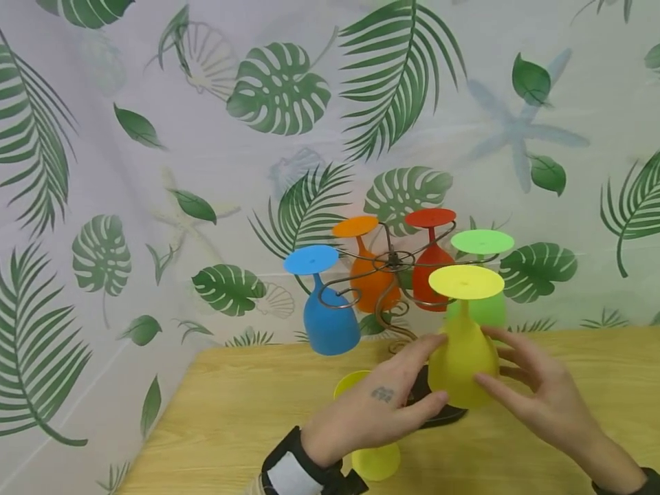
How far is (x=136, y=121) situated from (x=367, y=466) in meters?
0.675

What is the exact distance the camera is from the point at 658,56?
0.459m

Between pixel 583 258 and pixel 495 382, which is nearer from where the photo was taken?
pixel 495 382

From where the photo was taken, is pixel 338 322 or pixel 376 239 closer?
pixel 338 322

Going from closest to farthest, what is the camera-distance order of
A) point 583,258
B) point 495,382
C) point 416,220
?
point 495,382
point 416,220
point 583,258

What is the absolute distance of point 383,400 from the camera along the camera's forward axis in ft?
1.121

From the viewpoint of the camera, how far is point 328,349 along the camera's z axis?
1.804 ft

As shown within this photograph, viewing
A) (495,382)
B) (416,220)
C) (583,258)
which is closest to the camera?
(495,382)

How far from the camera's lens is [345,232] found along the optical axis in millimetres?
559

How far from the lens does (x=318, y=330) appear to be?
1.770 feet

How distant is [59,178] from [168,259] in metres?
0.263

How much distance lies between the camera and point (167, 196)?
0.631 meters

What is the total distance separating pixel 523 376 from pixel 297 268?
316mm

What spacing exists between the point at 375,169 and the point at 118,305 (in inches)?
18.42

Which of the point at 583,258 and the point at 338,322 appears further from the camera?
the point at 583,258

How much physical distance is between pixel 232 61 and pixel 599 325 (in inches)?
32.81

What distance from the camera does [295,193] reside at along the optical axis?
0.589m

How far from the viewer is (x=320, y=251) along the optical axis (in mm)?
491

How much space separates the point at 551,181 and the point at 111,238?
70.6 cm

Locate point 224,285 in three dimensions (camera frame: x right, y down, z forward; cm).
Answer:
(-21.0, 8.5, 72.6)

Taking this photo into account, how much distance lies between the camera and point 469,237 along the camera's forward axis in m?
0.445

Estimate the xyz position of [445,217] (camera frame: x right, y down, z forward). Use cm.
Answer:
(17.2, -5.0, 52.1)

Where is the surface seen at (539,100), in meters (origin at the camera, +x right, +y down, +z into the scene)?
(0.301, -0.233, 0.494)
